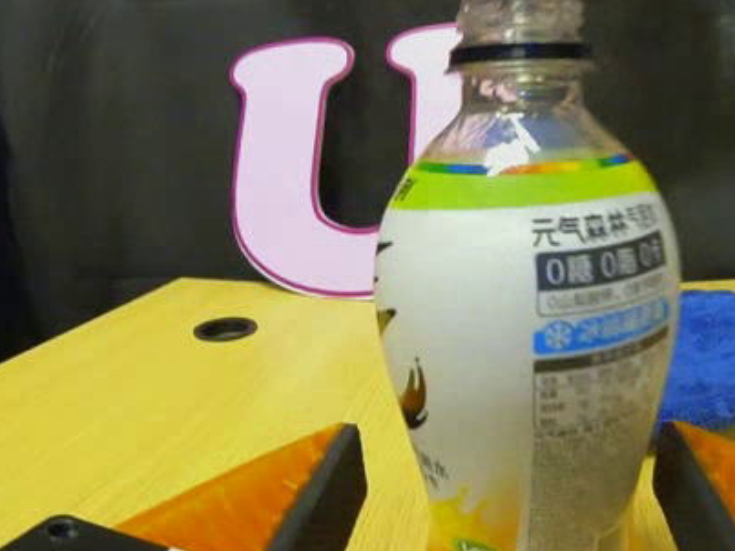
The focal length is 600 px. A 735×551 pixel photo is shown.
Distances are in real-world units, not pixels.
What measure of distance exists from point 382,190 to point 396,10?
0.642 feet

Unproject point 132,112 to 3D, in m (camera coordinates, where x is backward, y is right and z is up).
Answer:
(-0.581, -0.266, 0.185)

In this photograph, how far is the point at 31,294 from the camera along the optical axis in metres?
0.64

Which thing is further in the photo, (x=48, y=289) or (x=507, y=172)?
(x=48, y=289)

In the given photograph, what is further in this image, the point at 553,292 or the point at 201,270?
the point at 201,270

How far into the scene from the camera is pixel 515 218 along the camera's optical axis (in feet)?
0.28

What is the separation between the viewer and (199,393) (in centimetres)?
36.2

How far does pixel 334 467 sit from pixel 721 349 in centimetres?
23.8

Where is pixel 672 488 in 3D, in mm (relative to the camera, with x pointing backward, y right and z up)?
(-122, 70, -63)

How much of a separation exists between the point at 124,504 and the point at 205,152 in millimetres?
437

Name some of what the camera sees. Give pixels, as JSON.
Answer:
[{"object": "water bottle", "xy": [526, 320]}]

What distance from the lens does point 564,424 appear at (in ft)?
0.30

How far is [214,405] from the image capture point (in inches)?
13.48

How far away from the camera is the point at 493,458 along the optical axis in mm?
97

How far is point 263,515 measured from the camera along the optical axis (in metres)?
0.11

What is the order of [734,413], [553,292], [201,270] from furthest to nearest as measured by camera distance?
[201,270] → [734,413] → [553,292]

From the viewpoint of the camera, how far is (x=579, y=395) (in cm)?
8.8
